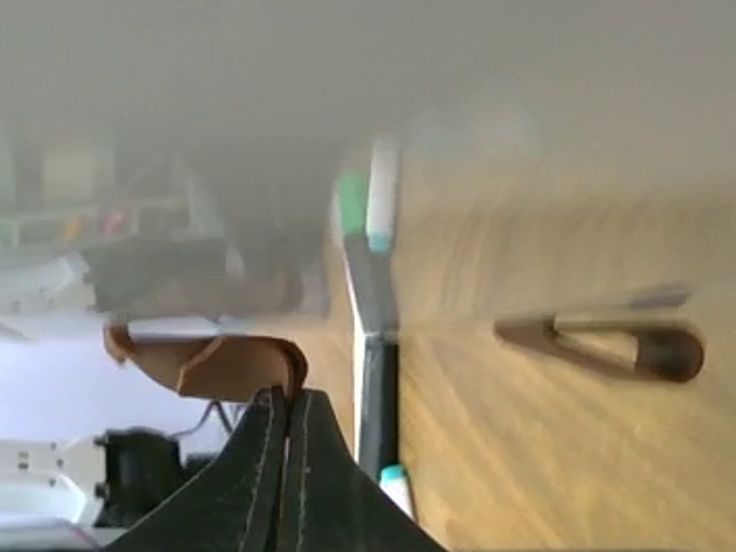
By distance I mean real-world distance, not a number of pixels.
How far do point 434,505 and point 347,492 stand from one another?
276 millimetres

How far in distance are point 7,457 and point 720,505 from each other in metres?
0.607

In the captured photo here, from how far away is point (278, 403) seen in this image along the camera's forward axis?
0.133m

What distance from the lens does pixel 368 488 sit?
0.096 m

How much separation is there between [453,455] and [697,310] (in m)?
0.159

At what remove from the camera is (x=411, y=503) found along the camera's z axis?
0.380 meters

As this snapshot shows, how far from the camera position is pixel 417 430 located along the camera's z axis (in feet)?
1.235

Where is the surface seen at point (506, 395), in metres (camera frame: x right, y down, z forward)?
(0.050, 0.043, 0.295)

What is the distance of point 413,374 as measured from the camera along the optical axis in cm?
38.2

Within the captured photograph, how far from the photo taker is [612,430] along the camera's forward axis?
0.235 metres

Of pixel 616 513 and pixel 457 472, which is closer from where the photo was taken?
pixel 616 513

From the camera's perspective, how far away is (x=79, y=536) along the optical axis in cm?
70.0

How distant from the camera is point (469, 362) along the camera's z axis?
32.6 centimetres

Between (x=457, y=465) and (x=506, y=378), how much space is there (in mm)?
60

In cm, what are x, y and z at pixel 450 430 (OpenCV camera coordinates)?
(3.4, 6.5, 34.0)

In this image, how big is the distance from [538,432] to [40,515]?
54.2cm

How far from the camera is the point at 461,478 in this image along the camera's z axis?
0.331m

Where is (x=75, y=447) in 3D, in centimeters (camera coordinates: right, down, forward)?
(-25.3, 14.8, 68.8)

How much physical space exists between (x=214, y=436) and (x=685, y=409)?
0.685 metres
